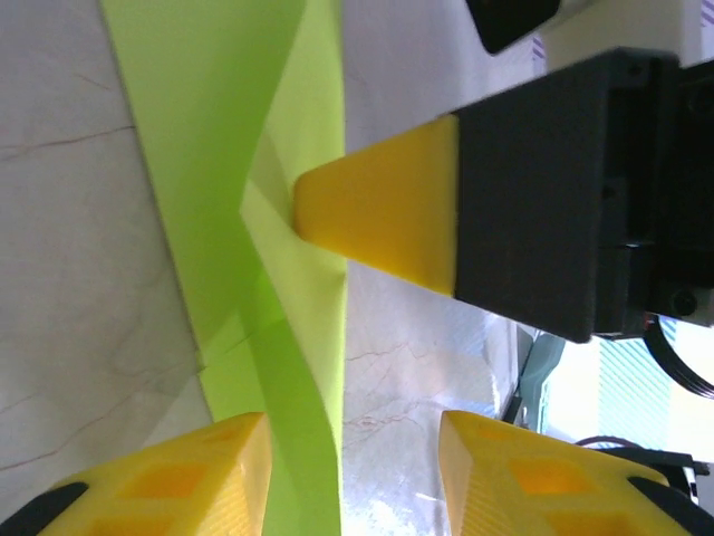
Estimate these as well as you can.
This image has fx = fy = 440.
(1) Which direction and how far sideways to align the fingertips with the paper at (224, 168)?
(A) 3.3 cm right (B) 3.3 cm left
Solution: (B) 3.3 cm left
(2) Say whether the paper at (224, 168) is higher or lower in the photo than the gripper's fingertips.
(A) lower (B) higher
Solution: (B) higher
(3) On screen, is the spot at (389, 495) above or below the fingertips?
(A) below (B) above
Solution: (A) below
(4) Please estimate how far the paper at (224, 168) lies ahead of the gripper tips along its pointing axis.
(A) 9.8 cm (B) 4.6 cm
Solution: (B) 4.6 cm
